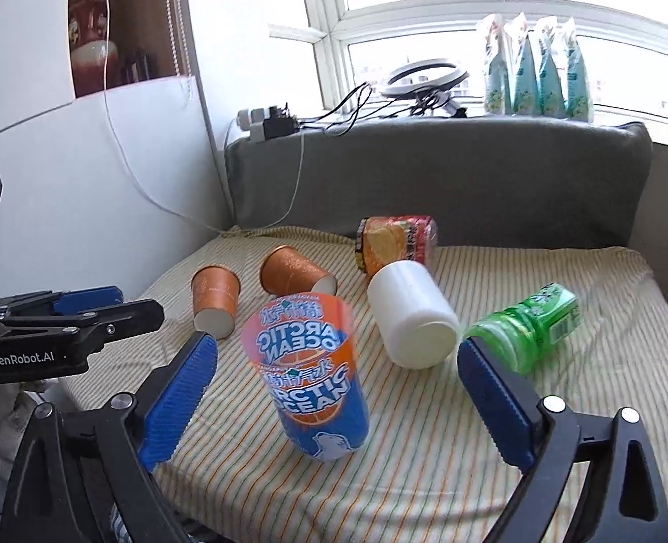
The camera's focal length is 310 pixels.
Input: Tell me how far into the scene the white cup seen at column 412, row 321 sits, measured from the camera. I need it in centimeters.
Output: 24.8 centimetres
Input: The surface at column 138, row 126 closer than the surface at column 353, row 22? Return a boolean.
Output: true
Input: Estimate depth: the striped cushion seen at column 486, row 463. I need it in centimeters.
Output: 17.7 centimetres
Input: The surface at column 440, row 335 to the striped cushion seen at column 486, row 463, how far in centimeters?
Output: 11.6 centimetres
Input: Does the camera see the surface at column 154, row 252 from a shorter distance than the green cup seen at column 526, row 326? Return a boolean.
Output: false
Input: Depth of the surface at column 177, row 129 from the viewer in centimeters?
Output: 55.6 centimetres
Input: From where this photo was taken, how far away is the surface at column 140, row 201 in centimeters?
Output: 51.3 centimetres
